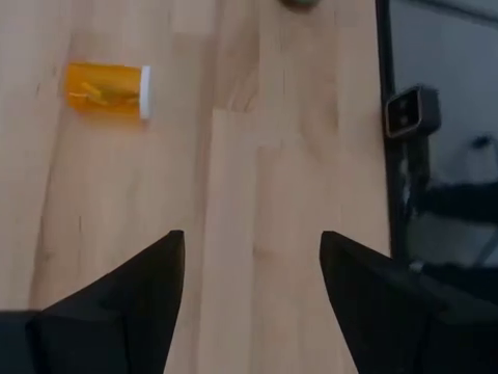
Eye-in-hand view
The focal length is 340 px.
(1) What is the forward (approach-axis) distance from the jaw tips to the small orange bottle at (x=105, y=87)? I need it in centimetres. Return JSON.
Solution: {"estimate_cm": 19.1}
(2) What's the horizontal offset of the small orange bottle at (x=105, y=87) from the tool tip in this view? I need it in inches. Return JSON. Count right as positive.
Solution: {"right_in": -4.4}
